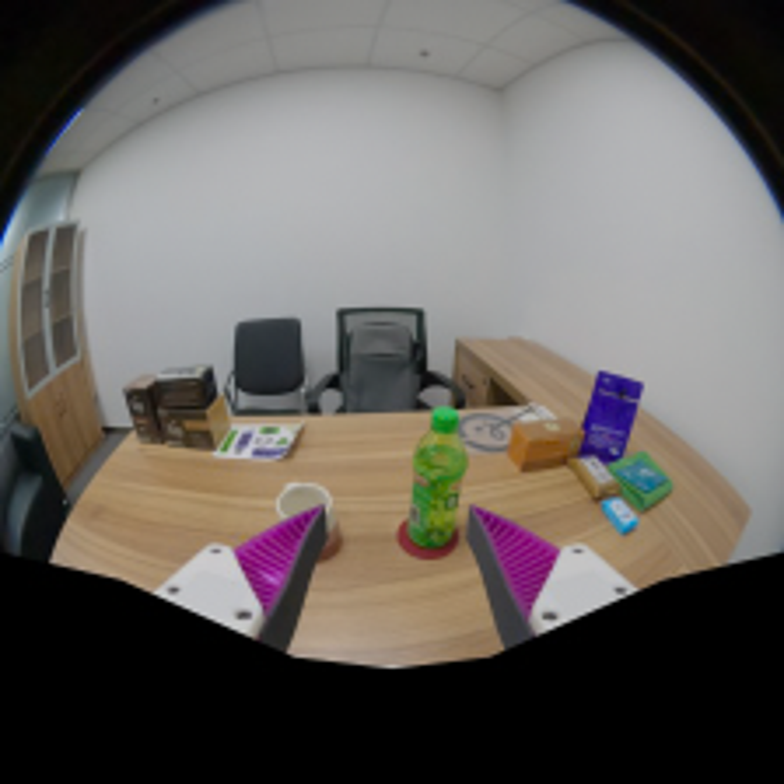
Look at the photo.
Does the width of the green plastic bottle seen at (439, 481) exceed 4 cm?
yes
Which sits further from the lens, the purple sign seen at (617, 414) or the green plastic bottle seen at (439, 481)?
The purple sign is deeper.
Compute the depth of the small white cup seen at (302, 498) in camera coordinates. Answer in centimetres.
It's roughly 39.4 cm from the lens.
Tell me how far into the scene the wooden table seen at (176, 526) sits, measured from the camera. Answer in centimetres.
36.0 cm or so.
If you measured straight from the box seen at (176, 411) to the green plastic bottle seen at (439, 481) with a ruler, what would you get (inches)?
Around 21.5 in.
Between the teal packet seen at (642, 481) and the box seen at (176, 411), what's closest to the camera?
Going with the teal packet.
